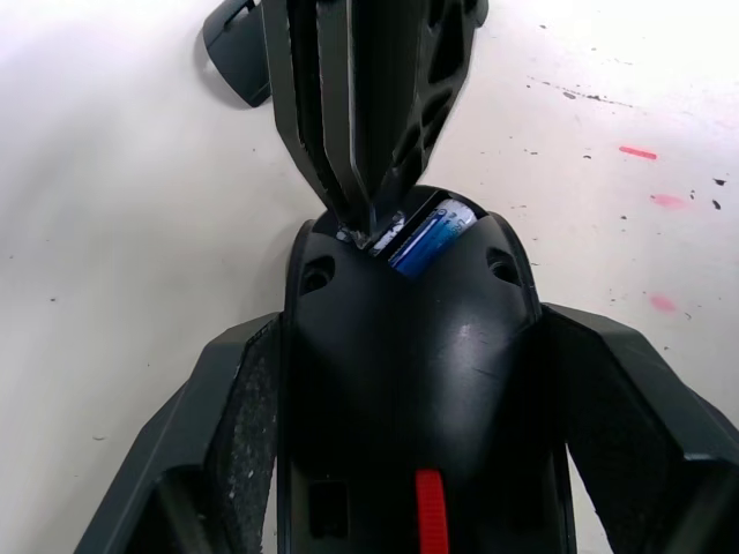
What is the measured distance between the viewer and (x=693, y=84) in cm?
17.0

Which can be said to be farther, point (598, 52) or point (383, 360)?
point (598, 52)

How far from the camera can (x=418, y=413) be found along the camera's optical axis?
0.080 metres

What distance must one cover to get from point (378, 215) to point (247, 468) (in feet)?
0.185

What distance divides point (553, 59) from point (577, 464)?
0.163 m

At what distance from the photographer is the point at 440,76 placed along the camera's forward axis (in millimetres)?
73

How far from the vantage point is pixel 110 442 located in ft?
0.375

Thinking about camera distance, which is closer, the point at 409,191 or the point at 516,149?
the point at 409,191

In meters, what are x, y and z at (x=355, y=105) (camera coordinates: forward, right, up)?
(0.071, -0.002, 0.027)

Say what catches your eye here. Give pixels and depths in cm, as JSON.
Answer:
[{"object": "blue-and-white battery", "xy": [426, 237], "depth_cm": 10.5}, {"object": "cover", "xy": [233, 52], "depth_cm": 17.1}]

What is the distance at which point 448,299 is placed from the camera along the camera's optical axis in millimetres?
97

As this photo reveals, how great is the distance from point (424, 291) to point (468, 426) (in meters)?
0.031

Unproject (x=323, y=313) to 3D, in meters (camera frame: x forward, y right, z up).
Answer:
(0.091, -0.009, -0.007)

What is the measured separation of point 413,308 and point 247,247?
66mm

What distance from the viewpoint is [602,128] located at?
16.2 centimetres

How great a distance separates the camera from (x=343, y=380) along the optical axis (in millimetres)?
84

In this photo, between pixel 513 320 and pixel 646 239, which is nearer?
pixel 513 320

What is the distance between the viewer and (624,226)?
0.142m
